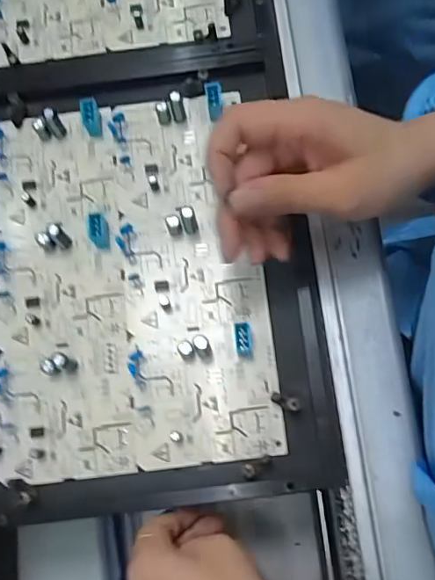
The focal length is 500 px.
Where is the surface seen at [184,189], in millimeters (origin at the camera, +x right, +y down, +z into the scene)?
(-23, -69, 378)

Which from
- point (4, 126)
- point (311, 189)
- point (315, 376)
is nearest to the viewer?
point (311, 189)

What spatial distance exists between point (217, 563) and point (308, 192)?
201 millimetres

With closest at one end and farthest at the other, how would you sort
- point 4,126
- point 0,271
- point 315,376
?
point 315,376
point 0,271
point 4,126

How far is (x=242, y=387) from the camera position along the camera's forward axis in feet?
1.061

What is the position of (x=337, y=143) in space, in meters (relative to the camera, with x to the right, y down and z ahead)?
(0.063, -0.074, 0.275)

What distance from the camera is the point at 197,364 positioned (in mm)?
330

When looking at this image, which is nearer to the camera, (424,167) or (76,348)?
(424,167)

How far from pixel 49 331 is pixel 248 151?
0.583 feet

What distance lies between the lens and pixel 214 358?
330 mm

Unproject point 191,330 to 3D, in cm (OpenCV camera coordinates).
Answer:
(-1.7, 3.0, 33.9)

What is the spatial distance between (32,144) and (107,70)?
0.081 m

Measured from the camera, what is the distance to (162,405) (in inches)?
12.67

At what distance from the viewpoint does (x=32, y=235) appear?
0.370 m

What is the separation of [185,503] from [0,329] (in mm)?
174

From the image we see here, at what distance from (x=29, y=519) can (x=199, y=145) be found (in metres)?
0.280

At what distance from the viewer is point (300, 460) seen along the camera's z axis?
30.3cm

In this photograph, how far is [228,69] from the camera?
400 millimetres

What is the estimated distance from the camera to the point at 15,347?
34.4 centimetres

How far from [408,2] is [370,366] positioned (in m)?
0.492

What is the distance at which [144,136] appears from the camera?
0.393m

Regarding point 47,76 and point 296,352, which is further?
point 47,76

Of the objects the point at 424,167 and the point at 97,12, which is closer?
the point at 424,167
